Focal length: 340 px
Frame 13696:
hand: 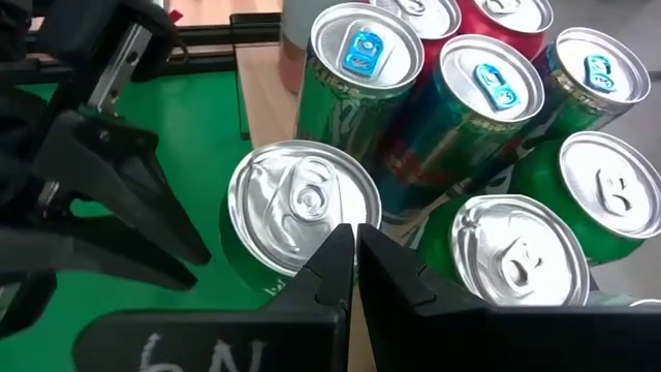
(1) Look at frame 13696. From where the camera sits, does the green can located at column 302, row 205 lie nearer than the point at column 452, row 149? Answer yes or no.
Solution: Yes
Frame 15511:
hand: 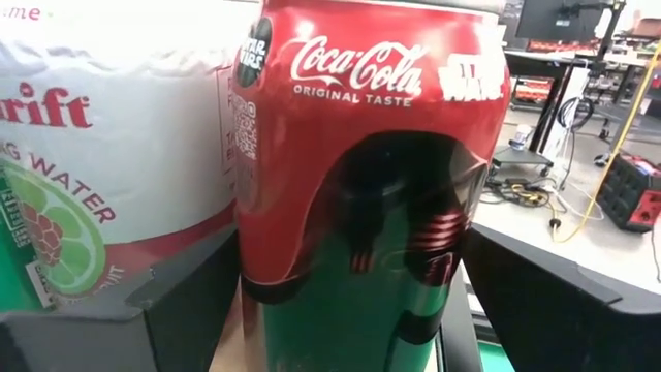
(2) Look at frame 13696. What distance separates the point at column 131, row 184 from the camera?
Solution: Its depth is about 14.8 centimetres.
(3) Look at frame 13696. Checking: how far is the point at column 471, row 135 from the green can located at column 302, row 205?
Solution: The distance is about 8.3 centimetres.
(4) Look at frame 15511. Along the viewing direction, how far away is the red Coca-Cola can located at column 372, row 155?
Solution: 6.7 centimetres, roughly.
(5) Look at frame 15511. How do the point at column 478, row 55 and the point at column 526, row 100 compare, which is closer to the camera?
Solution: The point at column 478, row 55 is in front.
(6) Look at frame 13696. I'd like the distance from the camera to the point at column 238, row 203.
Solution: Looks like 11.7 centimetres.
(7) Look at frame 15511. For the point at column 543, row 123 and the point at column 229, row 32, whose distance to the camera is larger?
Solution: The point at column 543, row 123 is farther.
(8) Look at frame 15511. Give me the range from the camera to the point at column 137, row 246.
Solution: Somewhere near 9.3 centimetres.
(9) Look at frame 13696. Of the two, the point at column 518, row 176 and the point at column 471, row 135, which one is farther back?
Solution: The point at column 518, row 176 sits farther back.
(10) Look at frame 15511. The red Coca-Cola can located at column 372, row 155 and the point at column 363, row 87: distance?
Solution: The distance is about 1.3 centimetres.
